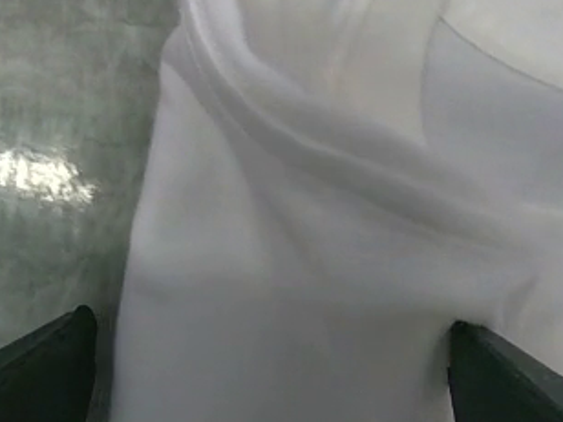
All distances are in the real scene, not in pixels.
How long would a straight line from the spot at pixel <154, 181> to the spot at pixel <329, 273> be? Reply in plain English.
=> They're about 4.3 centimeters apart.
How long would a straight line from the spot at pixel <337, 304> to the spot at pixel <315, 165> be? Reply in plain English.
=> They're about 3.1 centimeters apart.
How long would a straight line from the spot at pixel <452, 402> to the spot at pixel <531, 329> be? Reply in plain English.
=> They're about 3.2 centimeters apart.
Depth estimate for the spot at pixel <337, 304>, please. Reply in plain English.
=> 15.8 centimeters or so.
Tell me how far into the scene the spot at pixel <329, 273> sits, measured from the camera. Reply in plain English.
=> 15.7 centimeters.
Looking at this photo, what's the depth of the spot at pixel <531, 329>? Reply in plain English.
=> Approximately 17.0 centimeters.
How far back from the lens is the spot at pixel <315, 165>? Reply in plain English.
=> It's roughly 15.6 centimeters from the lens.
